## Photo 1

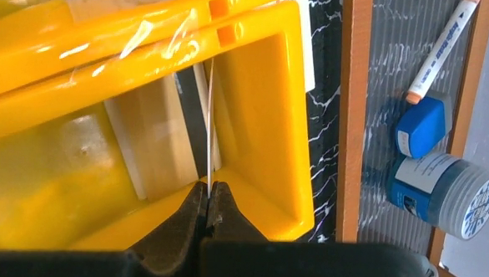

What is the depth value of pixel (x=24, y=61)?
9.4 centimetres

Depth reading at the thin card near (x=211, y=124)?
22.6 centimetres

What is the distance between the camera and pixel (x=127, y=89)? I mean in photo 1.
11.1 centimetres

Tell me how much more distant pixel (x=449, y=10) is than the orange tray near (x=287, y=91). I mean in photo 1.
15.6 centimetres

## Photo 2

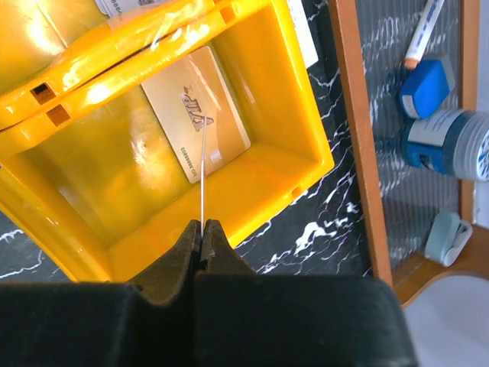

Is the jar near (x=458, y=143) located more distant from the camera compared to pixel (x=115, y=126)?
yes

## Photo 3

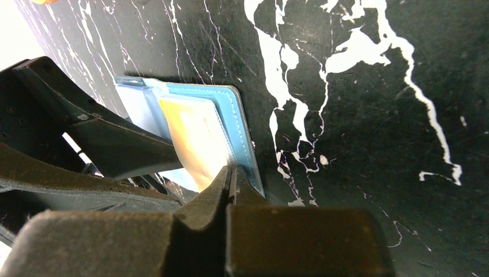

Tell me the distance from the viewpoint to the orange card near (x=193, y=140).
16.4 centimetres

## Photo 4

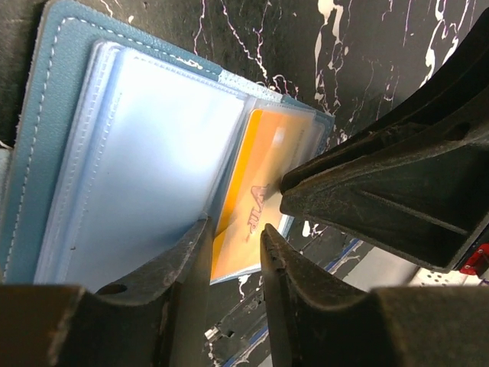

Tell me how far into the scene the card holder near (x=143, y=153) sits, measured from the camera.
11.2 centimetres

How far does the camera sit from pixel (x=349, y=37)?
17.5 centimetres

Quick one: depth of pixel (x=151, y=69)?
10.3 centimetres

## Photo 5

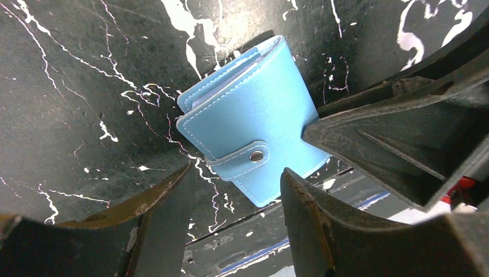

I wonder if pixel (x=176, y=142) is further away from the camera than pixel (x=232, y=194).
no

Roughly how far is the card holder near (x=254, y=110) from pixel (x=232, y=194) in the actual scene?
9.1 centimetres

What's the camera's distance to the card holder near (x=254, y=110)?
14.8 centimetres

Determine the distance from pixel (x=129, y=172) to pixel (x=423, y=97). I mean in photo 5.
17.5 centimetres

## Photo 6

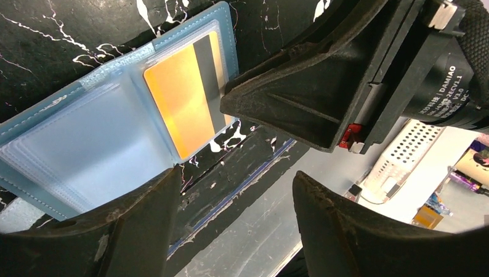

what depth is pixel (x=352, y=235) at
6.6 centimetres

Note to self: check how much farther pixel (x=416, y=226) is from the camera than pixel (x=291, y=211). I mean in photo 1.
24.4 centimetres

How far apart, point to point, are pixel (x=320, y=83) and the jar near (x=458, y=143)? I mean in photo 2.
13.7 centimetres

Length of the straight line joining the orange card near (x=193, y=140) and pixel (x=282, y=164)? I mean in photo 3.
6.7 centimetres

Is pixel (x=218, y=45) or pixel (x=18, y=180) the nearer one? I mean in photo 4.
pixel (x=18, y=180)

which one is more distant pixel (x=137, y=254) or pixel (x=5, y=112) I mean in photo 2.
pixel (x=137, y=254)

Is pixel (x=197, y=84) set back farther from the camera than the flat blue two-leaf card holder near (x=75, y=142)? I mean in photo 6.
yes

